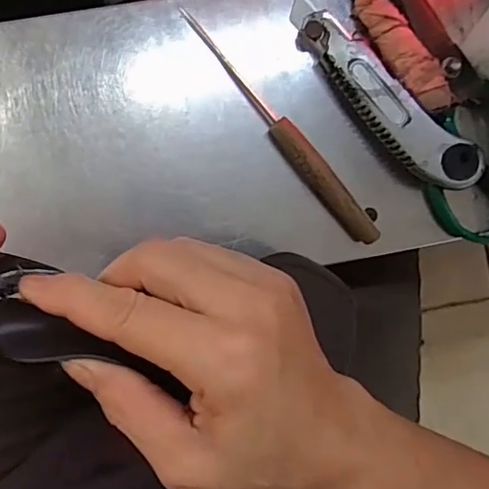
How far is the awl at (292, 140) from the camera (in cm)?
35.7
